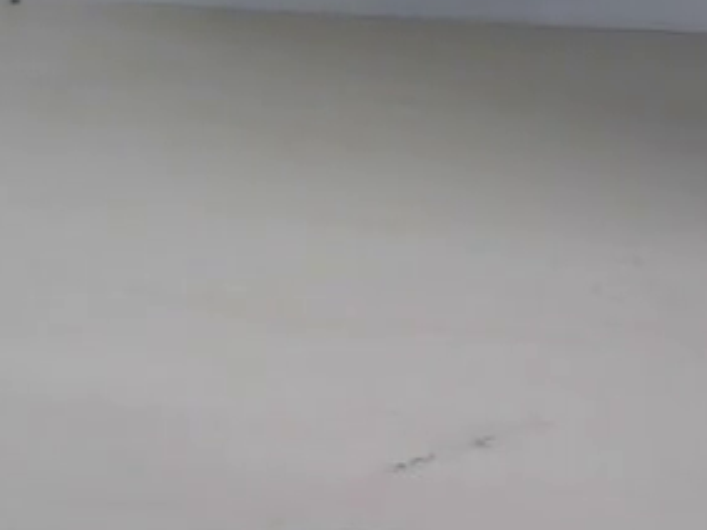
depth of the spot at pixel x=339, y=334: 43.1 cm
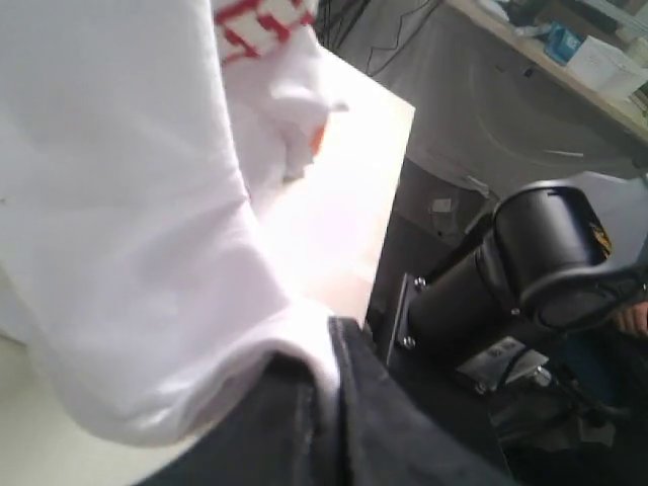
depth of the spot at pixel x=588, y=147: 194.7 cm
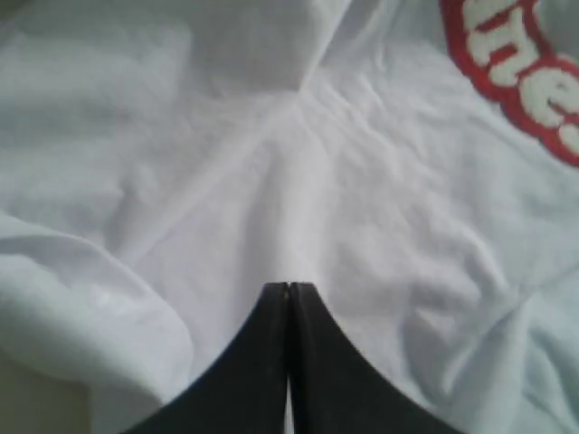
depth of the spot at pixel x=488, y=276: 22.9 cm
